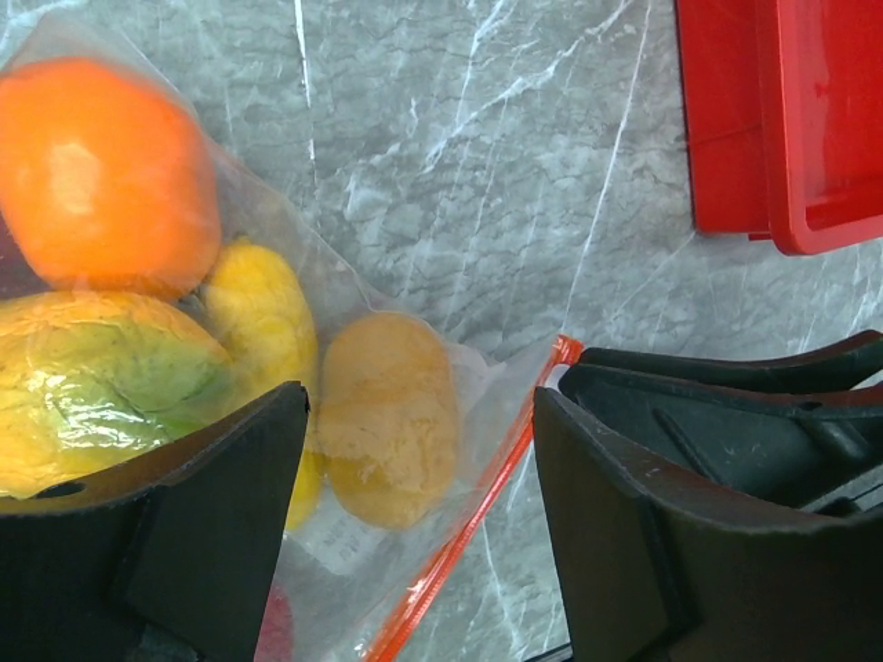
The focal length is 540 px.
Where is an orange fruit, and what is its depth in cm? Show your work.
Pixel: (108, 203)
Edge pixels: (110, 65), (110, 288)
Apparent size = 288 - 65 = 223 px
Physical size ≈ 7.0 cm
Distance = focal length * physical size / apparent size = 540 * 7.0 / 223 = 17.0 cm
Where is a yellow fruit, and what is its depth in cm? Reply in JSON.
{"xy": [253, 295], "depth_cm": 21.0}
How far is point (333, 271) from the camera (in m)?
0.265
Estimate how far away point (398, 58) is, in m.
0.268
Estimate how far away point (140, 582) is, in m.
0.069
